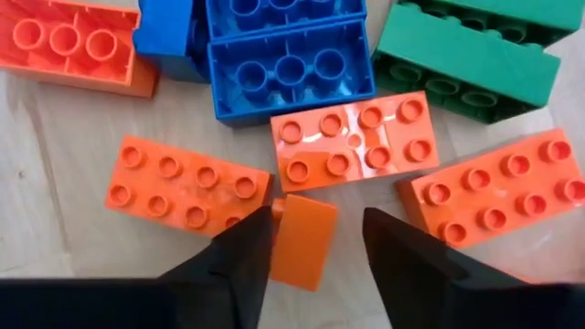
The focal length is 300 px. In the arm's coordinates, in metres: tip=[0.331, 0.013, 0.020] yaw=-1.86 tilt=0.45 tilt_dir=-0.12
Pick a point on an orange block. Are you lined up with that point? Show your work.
Orange block: pixel (303, 239)
Where the gripper would land: (322, 216)
Error right in the picture ≈ -0.006 m
Error up in the picture ≈ -0.007 m
Picture right, in the arm's axes = (cos(yaw), sin(yaw)) = (cos(-1.86), sin(-1.86)) = (-0.285, -0.958)
Picture up, in the arm's axes = (-sin(yaw), cos(yaw)) = (0.958, -0.285)
Move = error right × picture right + error up × picture up = -0.006 × (-0.285, -0.958) + (-0.007) × (0.958, -0.285) = (-0.005, 0.008) m
Target = tip + move = (0.331, 0.013) + (-0.005, 0.008) = (0.326, 0.021) m
Distance to move = √((-0.005)² + 0.008²) = 0.009 m
Lined up (within 0.02 m)? 0.009 < 0.02, so yes
